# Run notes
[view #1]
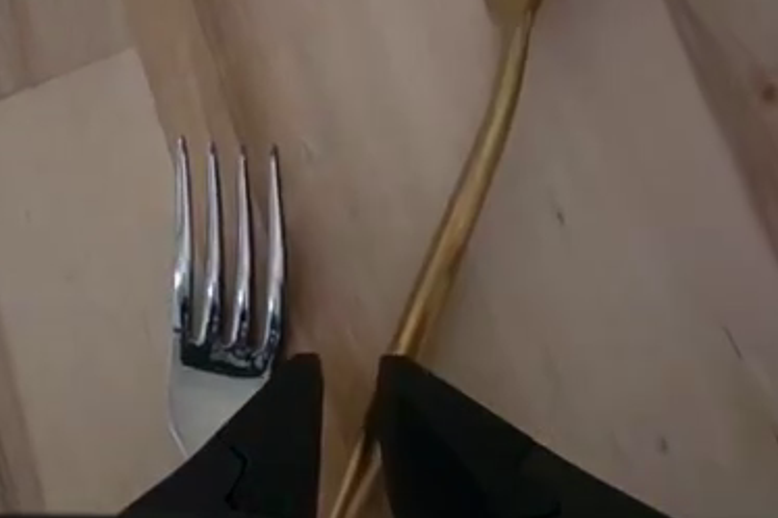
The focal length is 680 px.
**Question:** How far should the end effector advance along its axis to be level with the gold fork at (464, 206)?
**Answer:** Looks like 20 millimetres.

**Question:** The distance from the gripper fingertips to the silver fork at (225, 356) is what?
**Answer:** That's about 28 millimetres.

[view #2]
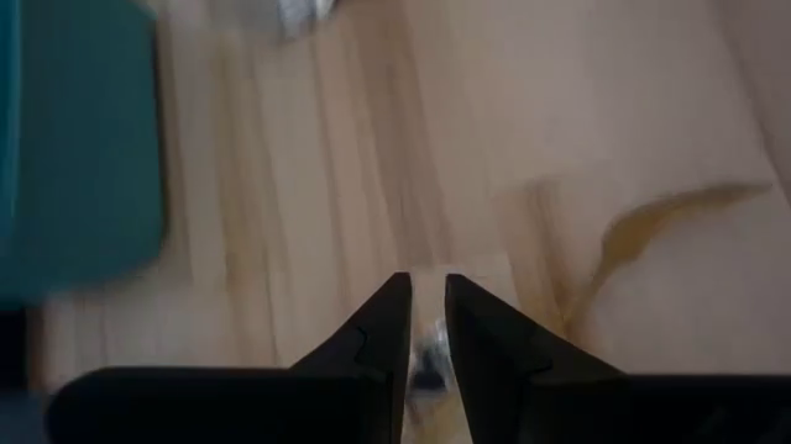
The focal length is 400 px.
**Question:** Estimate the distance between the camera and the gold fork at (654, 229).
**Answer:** Close to 144 millimetres.

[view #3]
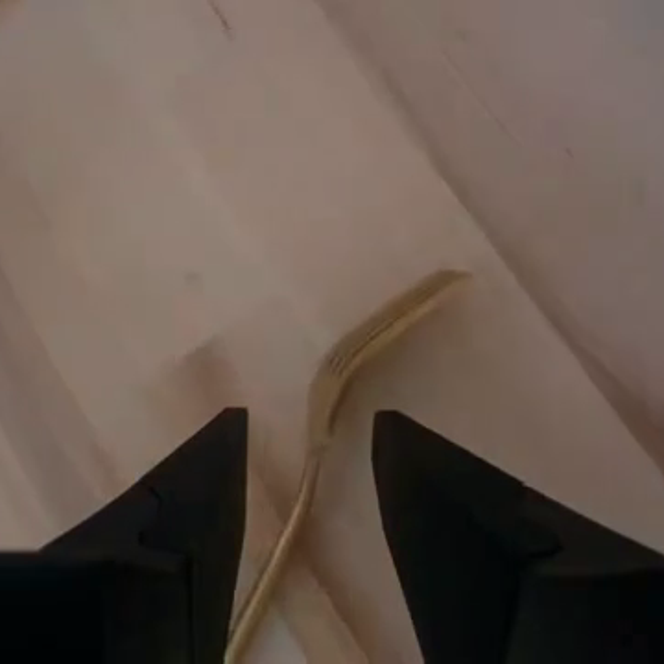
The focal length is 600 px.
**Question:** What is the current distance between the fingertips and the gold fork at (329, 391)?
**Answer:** About 38 millimetres straight-line.

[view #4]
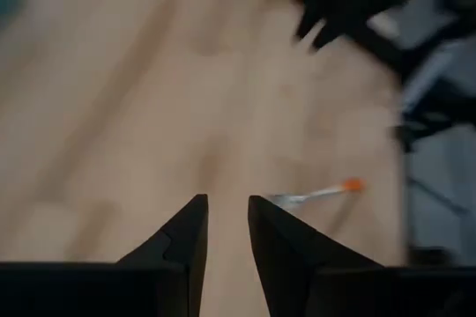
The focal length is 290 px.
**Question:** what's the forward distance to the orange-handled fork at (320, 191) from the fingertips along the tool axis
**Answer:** About 260 millimetres.

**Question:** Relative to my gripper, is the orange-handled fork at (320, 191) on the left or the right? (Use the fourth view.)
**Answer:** From what I can see, right.

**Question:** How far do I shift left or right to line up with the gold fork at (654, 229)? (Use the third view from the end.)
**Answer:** Just about 83 millimetres right.

